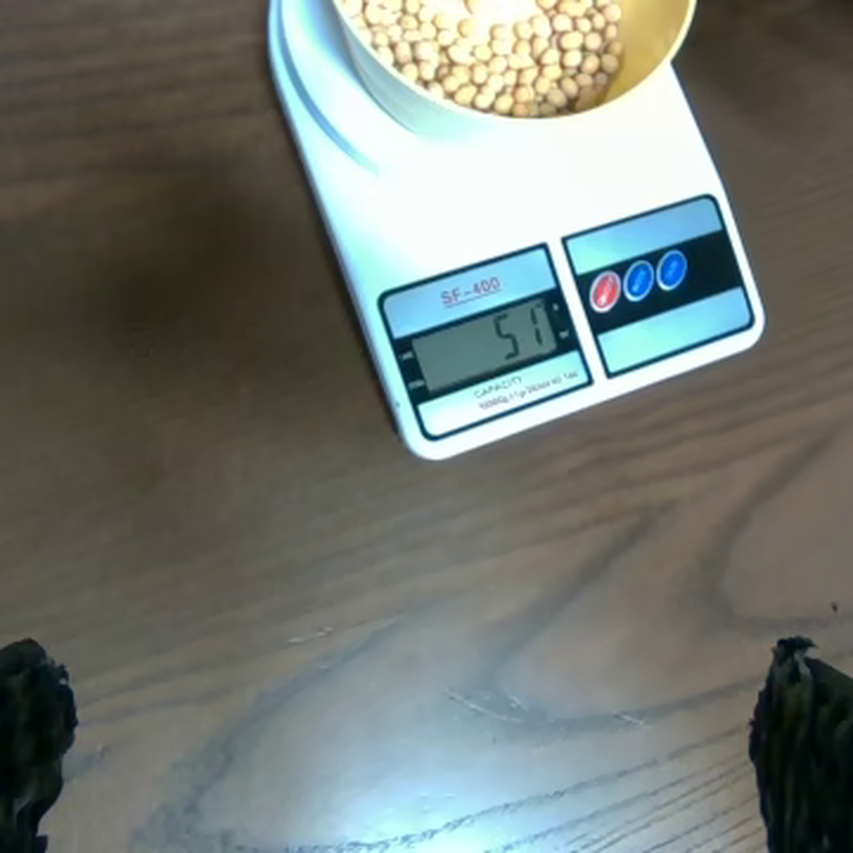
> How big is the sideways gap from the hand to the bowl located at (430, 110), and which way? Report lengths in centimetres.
right 0.2 centimetres
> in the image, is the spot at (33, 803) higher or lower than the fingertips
lower
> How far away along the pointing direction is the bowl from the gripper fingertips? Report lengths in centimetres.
approximately 17.5 centimetres
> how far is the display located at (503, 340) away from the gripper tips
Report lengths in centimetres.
approximately 19.6 centimetres
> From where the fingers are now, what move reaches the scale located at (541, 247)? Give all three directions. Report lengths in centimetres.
right 4.3 centimetres, up 0.7 centimetres, forward 21.2 centimetres
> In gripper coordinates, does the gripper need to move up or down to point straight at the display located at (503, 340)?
down
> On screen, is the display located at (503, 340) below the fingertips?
no
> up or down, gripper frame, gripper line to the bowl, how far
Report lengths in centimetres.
up 5.6 centimetres
